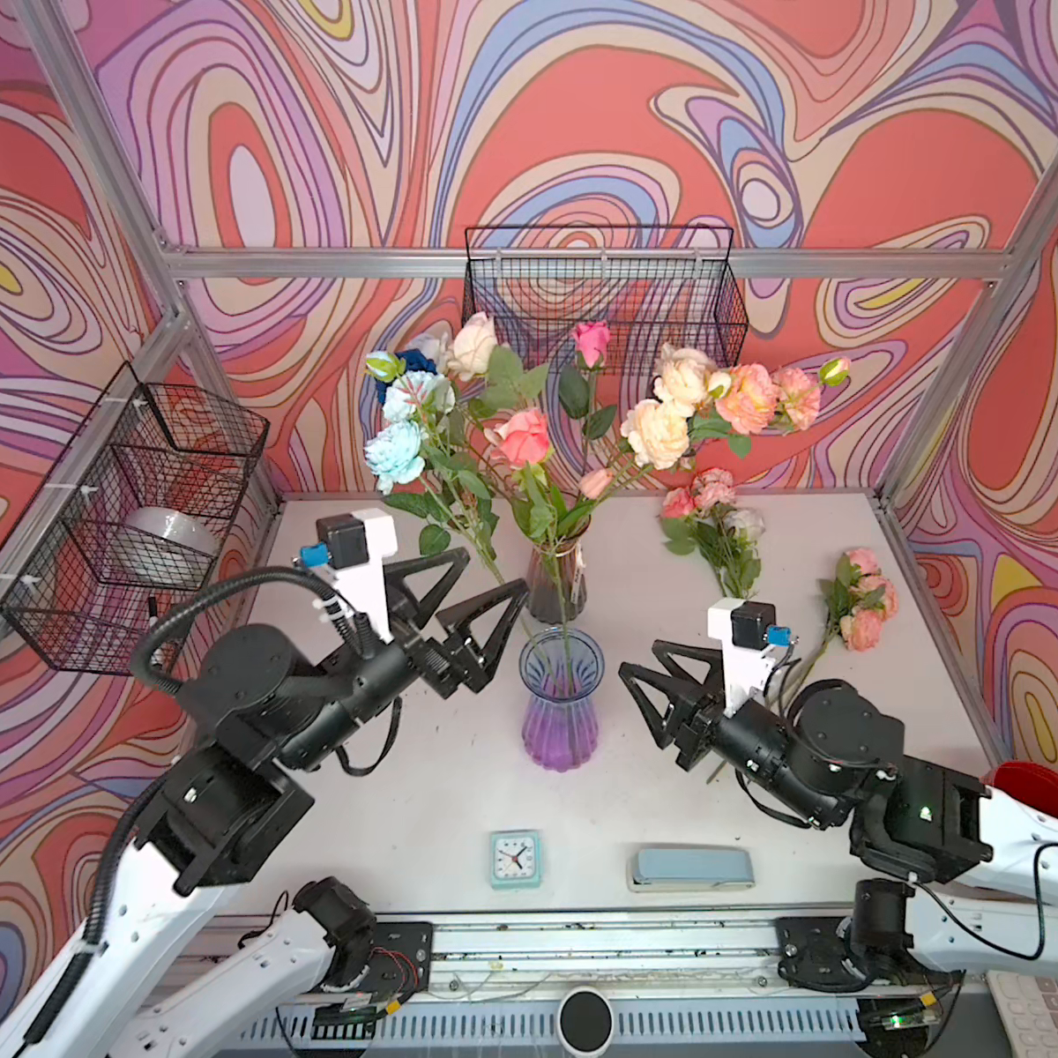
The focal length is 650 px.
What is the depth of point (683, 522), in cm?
118.5
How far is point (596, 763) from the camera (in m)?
0.90
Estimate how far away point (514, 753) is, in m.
0.91
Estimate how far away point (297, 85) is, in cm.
78.4
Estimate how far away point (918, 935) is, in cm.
62.4
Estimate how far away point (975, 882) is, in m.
0.47
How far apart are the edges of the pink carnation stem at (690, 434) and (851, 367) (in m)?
0.19
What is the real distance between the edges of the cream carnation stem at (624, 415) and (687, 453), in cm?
8.4
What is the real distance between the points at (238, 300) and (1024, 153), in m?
1.11
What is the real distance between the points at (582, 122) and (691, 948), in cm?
102.8
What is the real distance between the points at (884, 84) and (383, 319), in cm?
73.9
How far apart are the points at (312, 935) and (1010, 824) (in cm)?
60.7
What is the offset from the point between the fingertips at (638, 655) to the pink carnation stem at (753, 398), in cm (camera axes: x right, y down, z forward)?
13.8, -26.6, 9.2
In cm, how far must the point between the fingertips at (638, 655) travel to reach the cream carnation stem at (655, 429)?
25.8
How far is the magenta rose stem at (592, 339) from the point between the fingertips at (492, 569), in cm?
38.6
